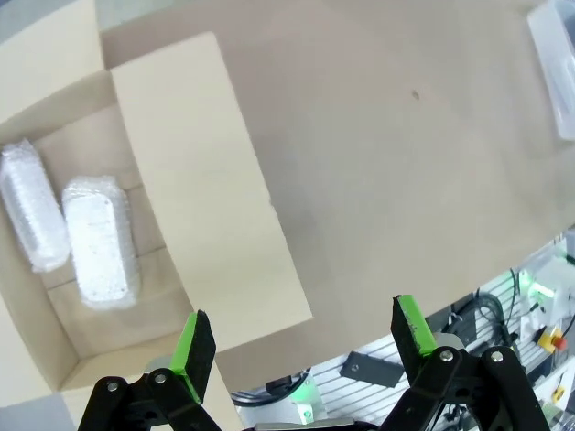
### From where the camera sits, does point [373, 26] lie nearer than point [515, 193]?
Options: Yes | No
Yes

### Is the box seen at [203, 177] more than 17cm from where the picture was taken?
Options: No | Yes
Yes

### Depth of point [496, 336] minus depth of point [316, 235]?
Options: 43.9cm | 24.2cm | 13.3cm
24.2cm

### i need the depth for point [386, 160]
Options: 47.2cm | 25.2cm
47.2cm

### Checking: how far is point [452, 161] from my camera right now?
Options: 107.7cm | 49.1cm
49.1cm

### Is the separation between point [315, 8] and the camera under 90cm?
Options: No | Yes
Yes

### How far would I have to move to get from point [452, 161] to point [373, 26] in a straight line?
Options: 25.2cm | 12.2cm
25.2cm

